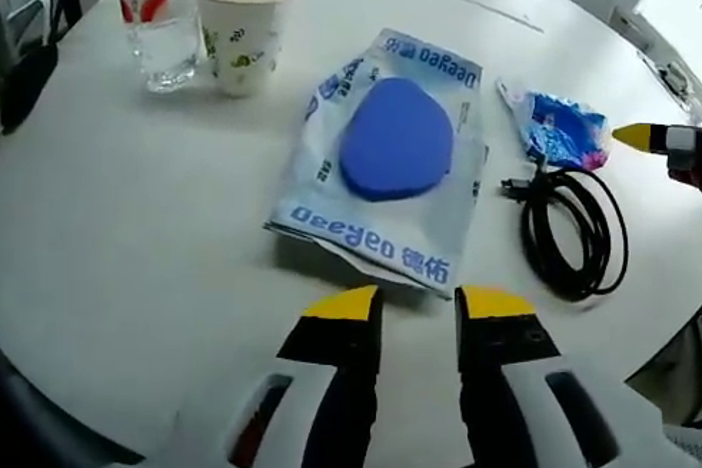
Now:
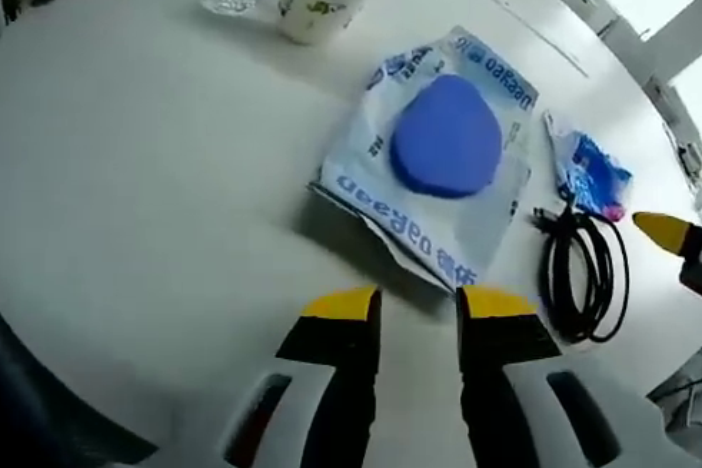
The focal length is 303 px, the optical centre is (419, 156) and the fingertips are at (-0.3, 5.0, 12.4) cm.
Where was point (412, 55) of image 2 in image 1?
[344, 72]
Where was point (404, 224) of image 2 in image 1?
[360, 235]
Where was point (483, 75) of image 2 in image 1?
[420, 67]
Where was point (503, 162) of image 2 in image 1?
[458, 146]
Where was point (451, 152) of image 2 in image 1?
[400, 153]
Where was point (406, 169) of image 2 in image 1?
[358, 183]
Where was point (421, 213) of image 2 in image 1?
[380, 220]
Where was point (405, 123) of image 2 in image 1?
[349, 140]
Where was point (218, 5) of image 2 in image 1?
[160, 85]
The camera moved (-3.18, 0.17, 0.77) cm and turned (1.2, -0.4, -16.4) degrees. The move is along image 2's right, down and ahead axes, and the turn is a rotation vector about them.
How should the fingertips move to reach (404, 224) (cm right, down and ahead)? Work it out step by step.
Match in image 1: (360, 235)
Lens distortion: small
Corrected for the turn = (360, 235) rotated by (-1.2, 0.4, 16.4) degrees = (341, 222)
Disparity in x = 341 - 404 = -63 px
Pixels from centre = 341 - 419 = -78 px
Depth = (focal length × move right - pixels from centre × move ahead) / disparity = (303 × (-3.18) - (-78) × 0.77) / (-63) = (-963.54 - (-60.06)) / (-63) = -903.48 / (-63) = 14.3 cm
Right of the camera = (x - centre x) × depth / focal length = (404 - 419) × 14.3 / 303 = -0.7 cm
Down from the camera = (y - centre y) × depth / focal length = (224 - 156) × 14.3 / 303 = 3.2 cm
From the fingertips = (right, down, depth) - fingertips = (-0.7, 3.2, 14.3) - (-0.3, 5.0, 12.4) = (-0.4, -1.8, 1.9) cm
Between the fingers? no
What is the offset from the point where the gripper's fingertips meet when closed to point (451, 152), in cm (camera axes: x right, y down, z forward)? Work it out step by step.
Match in image 1: (400, 153)
Lens distortion: small
Corrected for the turn = (400, 153) rotated by (-1.2, 0.4, 16.4) degrees = (403, 154)
Disparity in x = 403 - 451 = -48 px
Pixels from centre = 403 - 419 = -16 px
Depth = (focal length × move right - pixels from centre × move ahead) / disparity = (303 × (-3.18) - (-16) × 0.77) / (-48) = (-963.54 - (-12.32)) / (-48) = -951.22 / (-48) = 19.8 cm
Right of the camera = (x - centre x) × depth / focal length = (451 - 419) × 19.8 / 303 = 2.1 cm
Down from the camera = (y - centre y) × depth / focal length = (152 - 156) × 19.8 / 303 = -0.3 cm
From the fingertips = (right, down, depth) - fingertips = (2.1, -0.3, 19.8) - (-0.3, 5.0, 12.4) = (2.4, -5.3, 7.4) cm
Between the fingers? no
